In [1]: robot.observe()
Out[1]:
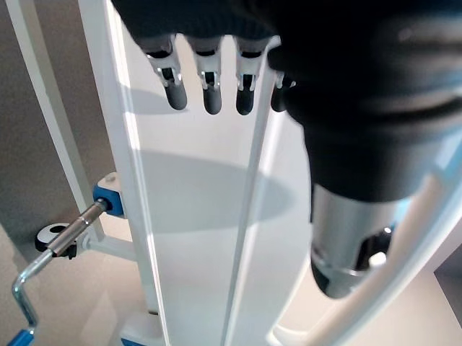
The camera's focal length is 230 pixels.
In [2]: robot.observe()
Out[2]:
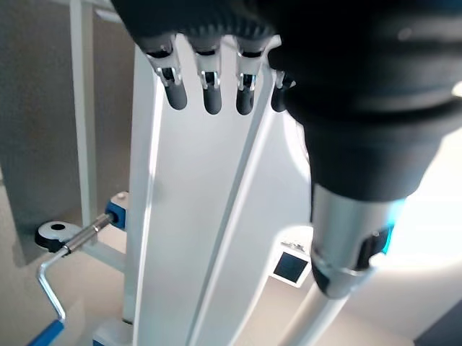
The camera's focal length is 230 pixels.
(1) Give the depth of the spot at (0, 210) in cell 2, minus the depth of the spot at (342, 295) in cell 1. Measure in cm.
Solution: 42.7
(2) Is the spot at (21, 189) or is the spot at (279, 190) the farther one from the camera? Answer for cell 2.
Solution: spot at (21, 189)
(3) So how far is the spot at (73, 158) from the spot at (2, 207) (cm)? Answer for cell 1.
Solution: 18.7
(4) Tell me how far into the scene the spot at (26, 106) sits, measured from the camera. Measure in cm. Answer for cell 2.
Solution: 50.1
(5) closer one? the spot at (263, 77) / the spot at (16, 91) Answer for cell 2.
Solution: spot at (263, 77)
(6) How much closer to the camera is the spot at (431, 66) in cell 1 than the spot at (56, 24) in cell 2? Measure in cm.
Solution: 45.5
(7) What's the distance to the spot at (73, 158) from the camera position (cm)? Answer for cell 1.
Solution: 46.5
